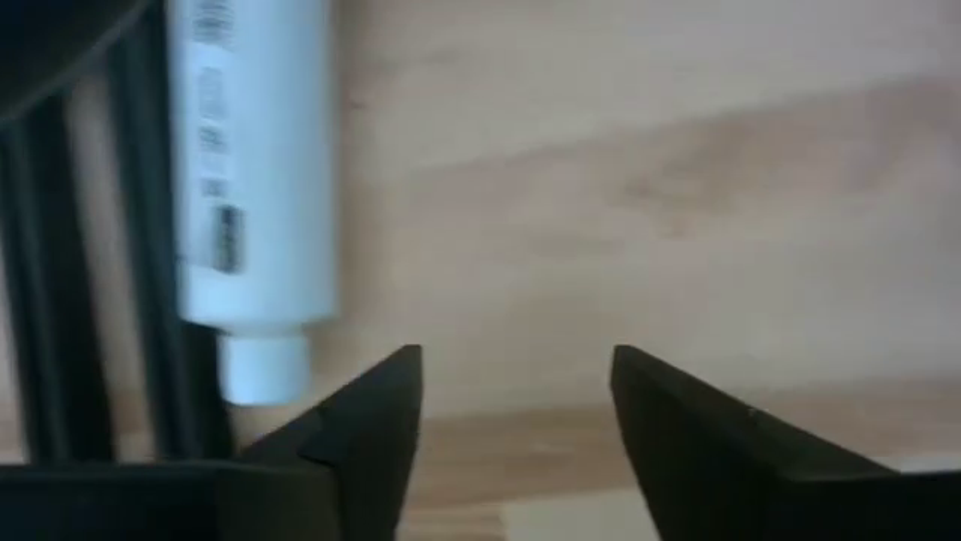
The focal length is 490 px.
Still short of the smooth white plastic tube at pixel (253, 196) after the jaws advance 8.9 cm straight ahead? Answer yes or no. -> No
From the hand camera, give the smooth white plastic tube at pixel (253, 196)'s vertical offset from the gripper centerline. Tell me briefly. -> Just 2.8 cm up.
Do we move right or left to line up with the smooth white plastic tube at pixel (253, 196)? Tell me briefly. -> Pretty sure it's left.
